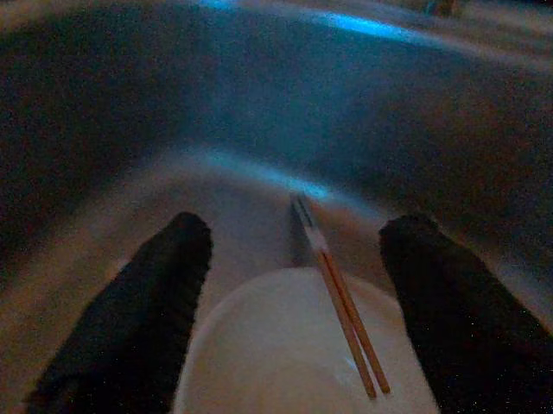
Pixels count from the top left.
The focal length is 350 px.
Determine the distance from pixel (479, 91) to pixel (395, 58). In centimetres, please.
Just about 6.3 cm.
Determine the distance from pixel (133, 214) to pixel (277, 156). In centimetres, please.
Just about 15.0 cm.
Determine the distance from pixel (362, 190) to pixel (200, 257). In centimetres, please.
Just about 25.5 cm.
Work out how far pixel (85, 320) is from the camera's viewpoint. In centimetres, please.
Estimated at 6.1 cm.
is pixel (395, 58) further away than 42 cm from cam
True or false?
false
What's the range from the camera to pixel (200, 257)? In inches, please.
Approximately 3.6 in.
